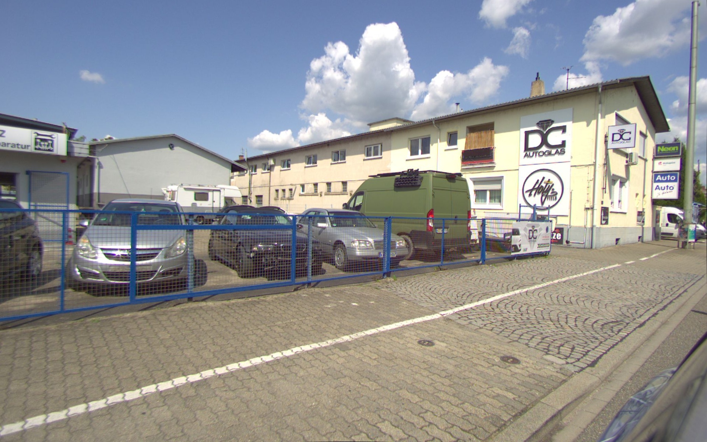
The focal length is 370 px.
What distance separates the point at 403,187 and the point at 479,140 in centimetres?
1221

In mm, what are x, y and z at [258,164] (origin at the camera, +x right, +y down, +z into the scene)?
(-10505, -5885, 42611)

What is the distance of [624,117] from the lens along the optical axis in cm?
1855

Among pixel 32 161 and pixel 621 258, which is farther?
pixel 621 258

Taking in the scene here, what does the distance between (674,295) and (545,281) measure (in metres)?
2.20

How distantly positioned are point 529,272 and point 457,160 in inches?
567

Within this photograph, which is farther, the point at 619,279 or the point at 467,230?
the point at 467,230

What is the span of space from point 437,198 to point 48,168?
11841 mm

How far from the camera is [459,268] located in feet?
30.7

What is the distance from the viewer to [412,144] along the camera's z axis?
2580cm

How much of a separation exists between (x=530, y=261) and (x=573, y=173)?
894cm

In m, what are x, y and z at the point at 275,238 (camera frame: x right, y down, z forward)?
(-1.21, 0.34, 6.03)

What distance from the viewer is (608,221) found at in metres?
17.2

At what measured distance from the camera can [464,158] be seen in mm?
21873

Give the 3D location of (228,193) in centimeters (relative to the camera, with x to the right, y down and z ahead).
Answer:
(-906, -172, 2757)

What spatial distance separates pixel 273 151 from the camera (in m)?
38.6

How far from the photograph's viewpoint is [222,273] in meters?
7.54

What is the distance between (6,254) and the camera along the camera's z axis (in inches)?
147

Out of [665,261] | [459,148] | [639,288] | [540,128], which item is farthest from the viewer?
[459,148]

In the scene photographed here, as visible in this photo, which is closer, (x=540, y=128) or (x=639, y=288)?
(x=639, y=288)

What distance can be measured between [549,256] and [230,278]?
10833mm

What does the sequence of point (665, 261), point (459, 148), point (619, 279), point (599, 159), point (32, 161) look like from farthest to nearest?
1. point (459, 148)
2. point (599, 159)
3. point (665, 261)
4. point (32, 161)
5. point (619, 279)

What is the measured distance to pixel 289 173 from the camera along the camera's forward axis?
3730 centimetres
